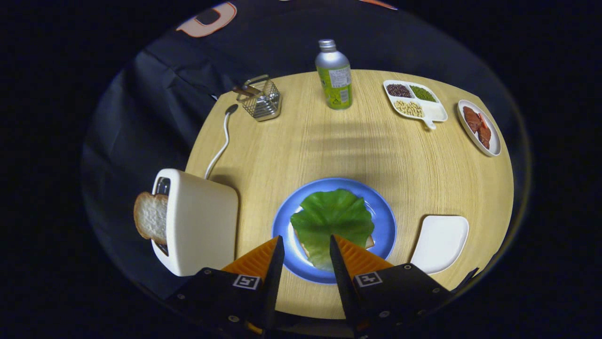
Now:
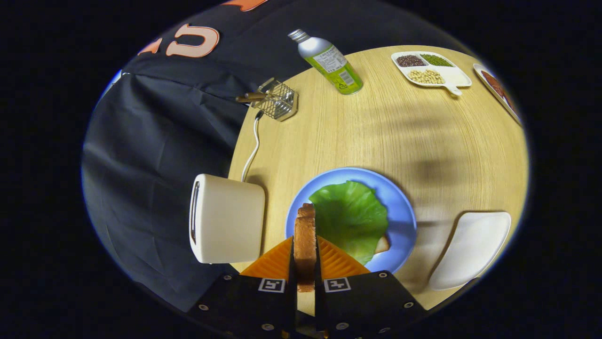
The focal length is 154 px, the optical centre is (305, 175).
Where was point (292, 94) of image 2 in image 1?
[278, 96]
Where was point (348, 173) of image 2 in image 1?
[338, 183]
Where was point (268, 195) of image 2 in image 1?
[241, 197]
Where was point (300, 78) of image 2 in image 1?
[285, 81]
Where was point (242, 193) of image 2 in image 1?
[216, 194]
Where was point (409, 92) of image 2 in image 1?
[391, 119]
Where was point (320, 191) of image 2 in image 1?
[312, 197]
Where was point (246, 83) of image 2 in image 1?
[220, 74]
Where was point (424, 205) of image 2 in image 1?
[397, 210]
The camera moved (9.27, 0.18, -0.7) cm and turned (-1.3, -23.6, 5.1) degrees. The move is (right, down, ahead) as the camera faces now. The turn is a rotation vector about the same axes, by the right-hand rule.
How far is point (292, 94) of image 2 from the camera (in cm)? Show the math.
Same point in image 1: (278, 96)
Lens distortion: too large to triangulate
Estimated depth: about 37.8 cm
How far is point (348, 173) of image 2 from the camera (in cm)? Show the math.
Same point in image 1: (338, 183)
Lens distortion: small
Without the rotation = (338, 183) rotated by (1.3, 23.6, -5.1) degrees = (416, 174)
Shift in x = 416 - 348 = 68 px
Pixels from centre = 416 - 305 = 111 px
Depth = (focal length * move right - pixels from centre * move ahead) / shift = (154 * 9.27 - 111 * (-0.7)) / 68 = (1427.58 - (-77.7)) / 68 = 1505.28 / 68 = 22.1 cm
